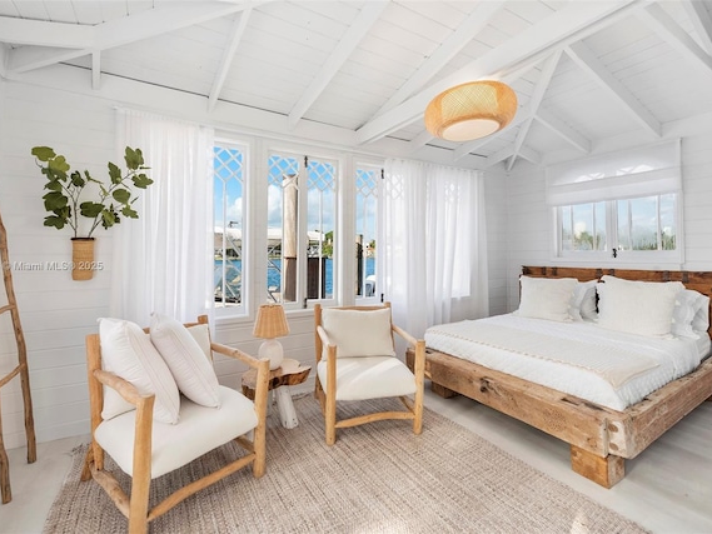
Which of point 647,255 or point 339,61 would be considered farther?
point 647,255

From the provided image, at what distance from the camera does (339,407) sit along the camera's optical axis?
2.90 m

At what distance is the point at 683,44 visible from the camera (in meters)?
2.32

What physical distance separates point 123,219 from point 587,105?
4.19 meters

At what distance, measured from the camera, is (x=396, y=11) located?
239 centimetres

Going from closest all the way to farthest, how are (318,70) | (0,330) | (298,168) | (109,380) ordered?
(109,380), (0,330), (318,70), (298,168)

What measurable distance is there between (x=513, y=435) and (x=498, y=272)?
2.76 meters

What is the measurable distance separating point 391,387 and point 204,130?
7.96 ft

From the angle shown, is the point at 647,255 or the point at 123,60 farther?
the point at 647,255

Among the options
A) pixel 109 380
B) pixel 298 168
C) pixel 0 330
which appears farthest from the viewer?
pixel 298 168

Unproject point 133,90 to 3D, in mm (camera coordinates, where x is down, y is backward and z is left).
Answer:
(-1288, -2560, 1630)

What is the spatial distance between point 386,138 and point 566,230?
2.41 meters

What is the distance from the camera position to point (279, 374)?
7.75ft

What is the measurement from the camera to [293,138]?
328 centimetres

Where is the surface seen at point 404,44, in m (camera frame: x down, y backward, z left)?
(-1.65, -2.67, -0.36)

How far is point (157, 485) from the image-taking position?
1.89 metres

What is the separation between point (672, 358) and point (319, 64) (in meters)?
3.28

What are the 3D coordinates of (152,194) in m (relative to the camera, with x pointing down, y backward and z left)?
(-0.54, -2.60, 1.51)

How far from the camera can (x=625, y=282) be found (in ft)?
10.8

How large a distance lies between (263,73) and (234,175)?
858 mm

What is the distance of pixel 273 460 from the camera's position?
2.13 meters

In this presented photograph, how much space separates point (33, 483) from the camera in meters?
1.89

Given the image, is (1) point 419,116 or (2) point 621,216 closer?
(1) point 419,116
